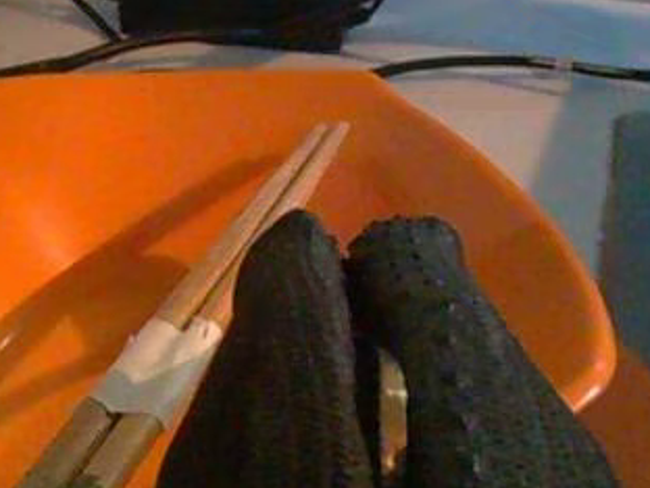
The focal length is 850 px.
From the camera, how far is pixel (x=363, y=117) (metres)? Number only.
0.25
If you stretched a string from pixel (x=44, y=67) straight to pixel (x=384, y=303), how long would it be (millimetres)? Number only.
386
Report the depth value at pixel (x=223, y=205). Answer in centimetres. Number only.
25
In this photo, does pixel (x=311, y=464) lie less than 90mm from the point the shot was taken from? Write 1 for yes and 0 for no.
1
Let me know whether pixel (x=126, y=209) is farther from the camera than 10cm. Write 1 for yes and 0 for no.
1
